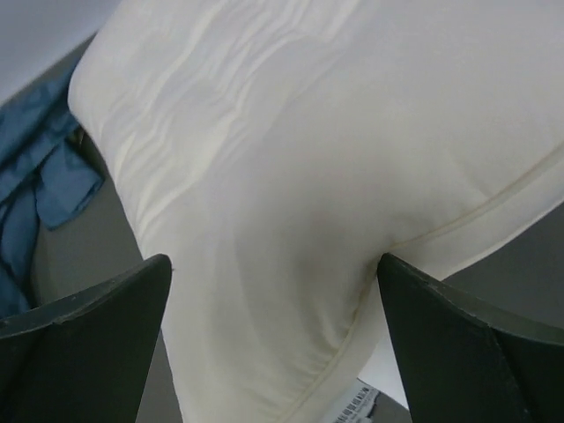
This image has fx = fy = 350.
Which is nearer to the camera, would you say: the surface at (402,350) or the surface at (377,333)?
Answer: the surface at (402,350)
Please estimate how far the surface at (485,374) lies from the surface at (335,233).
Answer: 9.6 cm
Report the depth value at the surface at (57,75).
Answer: 54.7 cm
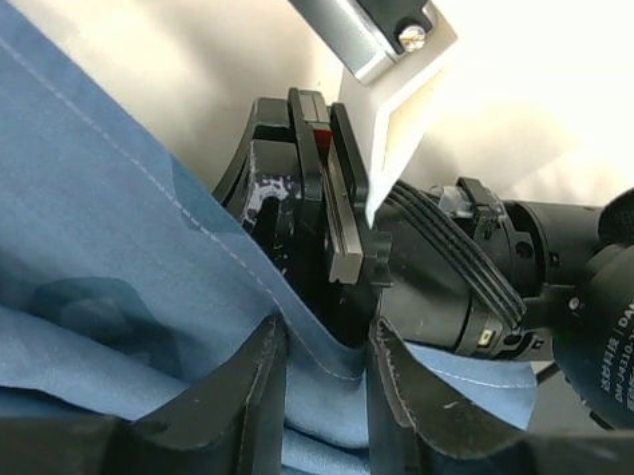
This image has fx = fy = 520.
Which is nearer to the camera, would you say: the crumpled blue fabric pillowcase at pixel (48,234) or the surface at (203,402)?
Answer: the surface at (203,402)
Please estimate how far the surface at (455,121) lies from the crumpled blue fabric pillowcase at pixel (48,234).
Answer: 16.7 cm
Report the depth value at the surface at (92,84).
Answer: 13.9 cm
